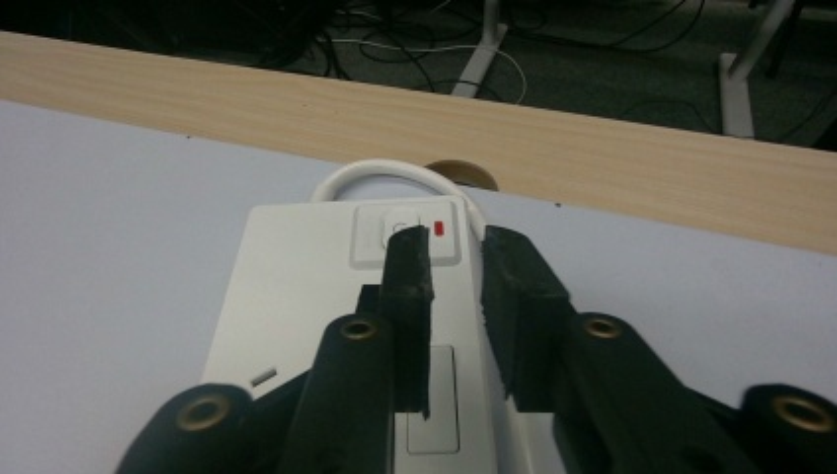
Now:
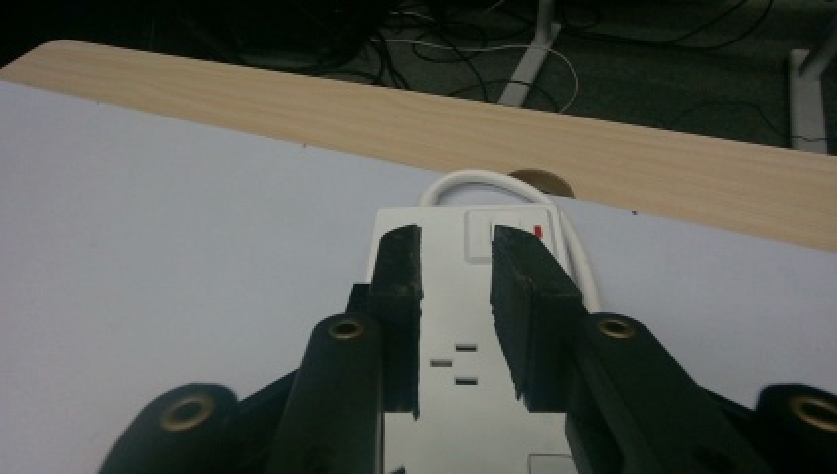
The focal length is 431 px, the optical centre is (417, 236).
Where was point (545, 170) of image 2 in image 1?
[467, 161]
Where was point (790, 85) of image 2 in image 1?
[721, 87]
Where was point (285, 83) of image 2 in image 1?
[183, 70]
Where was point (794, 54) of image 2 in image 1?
[723, 57]
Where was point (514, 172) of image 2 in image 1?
[430, 164]
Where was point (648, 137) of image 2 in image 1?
[577, 124]
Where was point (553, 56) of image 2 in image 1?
[501, 56]
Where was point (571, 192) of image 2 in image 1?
[494, 184]
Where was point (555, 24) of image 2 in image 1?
[502, 25]
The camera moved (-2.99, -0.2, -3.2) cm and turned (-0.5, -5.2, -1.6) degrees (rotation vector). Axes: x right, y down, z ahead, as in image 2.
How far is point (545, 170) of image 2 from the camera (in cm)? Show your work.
Match in image 1: (467, 161)
Lens distortion: small
Corrected for the turn = (467, 161) rotated by (0.5, 5.2, 1.6) degrees = (509, 158)
Disparity in x = 509 - 545 = -36 px
Pixels from centre = 509 - 417 = 92 px
Depth = (focal length * move right - pixels from centre * move ahead) / disparity = (431 * (-2.99) - 92 * (-3.2)) / (-36) = (-1288.69 - (-294.4)) / (-36) = -994.29 / (-36) = 27.6 cm
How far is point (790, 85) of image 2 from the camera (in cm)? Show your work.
Match in image 1: (721, 87)
Lens distortion: small
Corrected for the turn = (721, 87) rotated by (0.5, 5.2, 1.6) degrees = (789, 81)
Disparity in y = 81 - 85 = -4 px, too small to triangulate
Depth by eye ≈ 119.0 cm
